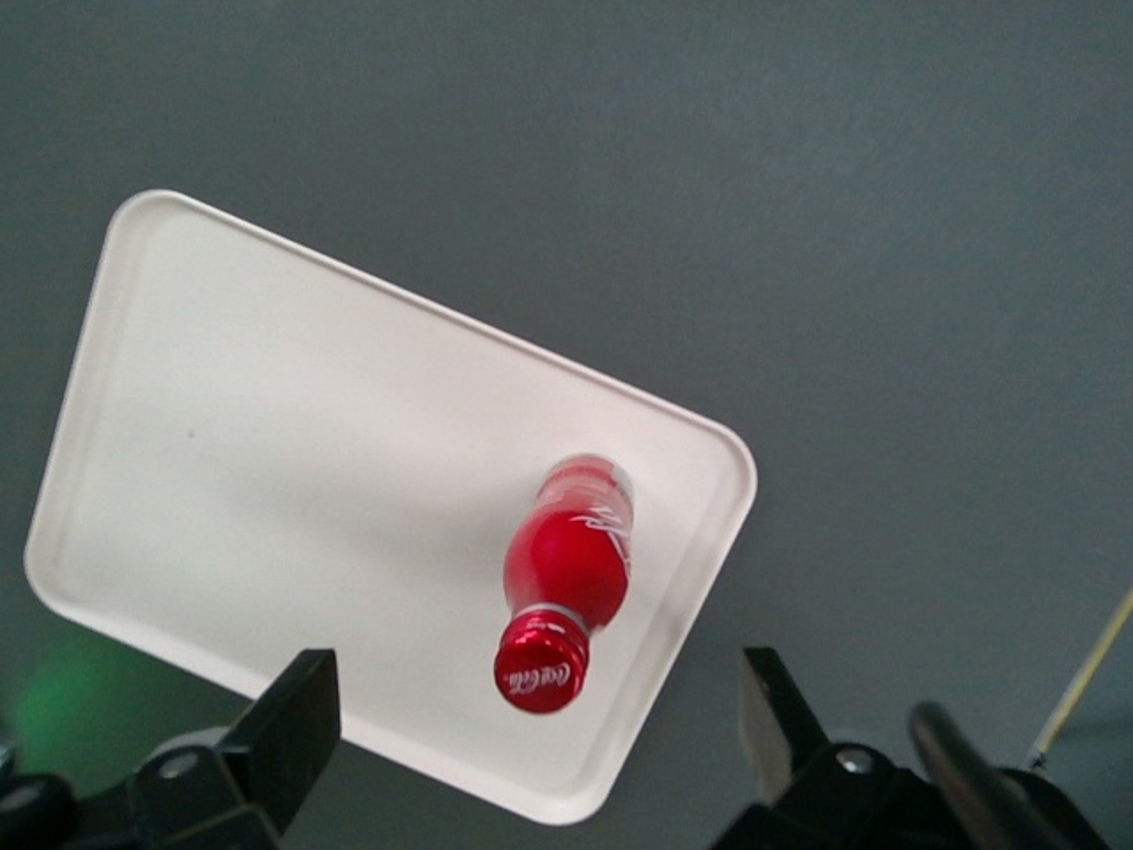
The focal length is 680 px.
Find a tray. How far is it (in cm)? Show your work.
Position in the image: (284, 479)
Edge pixels: (67, 384), (681, 646)
Apparent span = √((681 - 67)² + (646 - 384)²) = 668 px
Physical span ≈ 36.2 cm
Depth = focal length · physical span / apparent span = 680 · 36.2 / 668 = 36.9 cm
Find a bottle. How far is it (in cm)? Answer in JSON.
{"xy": [570, 576], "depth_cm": 20.7}
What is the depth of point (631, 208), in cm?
33.7
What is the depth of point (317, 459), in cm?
36.6
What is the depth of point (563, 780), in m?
0.388
